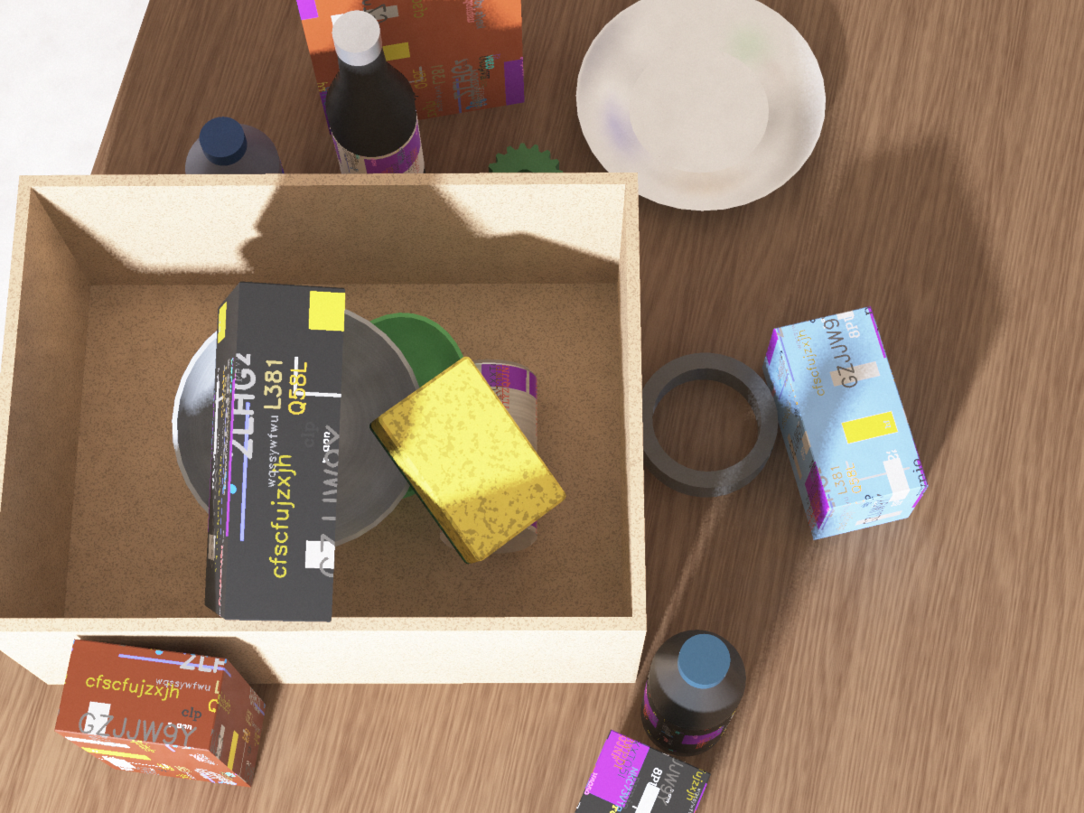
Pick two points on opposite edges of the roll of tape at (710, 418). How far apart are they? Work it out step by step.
Physical size ≈ 10.2 cm
Edge pixels: (710, 353), (710, 496)
Apparent size = 496 - 353 = 143 px
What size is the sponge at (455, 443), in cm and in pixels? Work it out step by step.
Physical size ≈ 11.1 cm
Edge pixels: (417, 390), (518, 533)
Apparent size = √((518 - 417)² + (533 - 390)²) = 175 px
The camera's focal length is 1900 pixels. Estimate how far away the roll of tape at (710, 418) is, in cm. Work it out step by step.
Distance from the camera = focal length · physical size / apparent size = 1900 · 10.2 / 143 = 135.5 cm
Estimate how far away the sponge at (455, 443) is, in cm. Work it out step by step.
Distance from the camera = focal length · physical size / apparent size = 1900 · 11.1 / 175 = 120.5 cm
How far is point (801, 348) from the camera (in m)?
1.28
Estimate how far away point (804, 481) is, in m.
1.31
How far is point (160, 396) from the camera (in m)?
1.36
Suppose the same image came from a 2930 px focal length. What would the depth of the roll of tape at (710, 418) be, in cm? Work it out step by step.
Distance from the camera = focal length · physical size / apparent size = 2930 · 10.2 / 143 = 209.0 cm
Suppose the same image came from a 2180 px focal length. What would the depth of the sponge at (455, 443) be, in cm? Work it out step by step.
Distance from the camera = focal length · physical size / apparent size = 2180 · 11.1 / 175 = 138.3 cm
